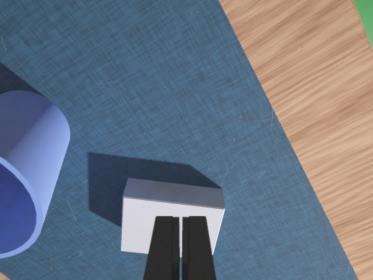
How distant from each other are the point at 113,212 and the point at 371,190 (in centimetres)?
19.7

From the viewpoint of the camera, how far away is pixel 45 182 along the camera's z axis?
0.526ft

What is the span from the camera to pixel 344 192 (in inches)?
9.48

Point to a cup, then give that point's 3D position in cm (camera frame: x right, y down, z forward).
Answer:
[31,162], at (-7.4, 1.0, 15.3)

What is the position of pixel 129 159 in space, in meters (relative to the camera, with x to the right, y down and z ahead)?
(-0.040, 0.014, 0.228)

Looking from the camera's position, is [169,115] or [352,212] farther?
[352,212]

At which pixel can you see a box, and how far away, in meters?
(165,202), 0.219 meters

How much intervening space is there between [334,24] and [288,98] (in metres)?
0.049

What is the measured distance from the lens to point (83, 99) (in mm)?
205

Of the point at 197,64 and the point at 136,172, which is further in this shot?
the point at 136,172

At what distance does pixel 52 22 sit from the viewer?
18.1 cm

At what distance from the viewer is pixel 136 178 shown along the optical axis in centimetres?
23.5

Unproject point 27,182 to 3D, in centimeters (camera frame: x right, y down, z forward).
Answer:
(-7.1, 1.9, 14.4)

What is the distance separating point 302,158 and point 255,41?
91 millimetres

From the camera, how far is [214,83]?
0.649 feet

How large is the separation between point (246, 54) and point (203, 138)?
0.204 ft

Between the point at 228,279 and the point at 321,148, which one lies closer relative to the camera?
the point at 321,148

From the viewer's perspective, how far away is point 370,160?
22.6 cm

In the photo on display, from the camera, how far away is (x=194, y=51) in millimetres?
188
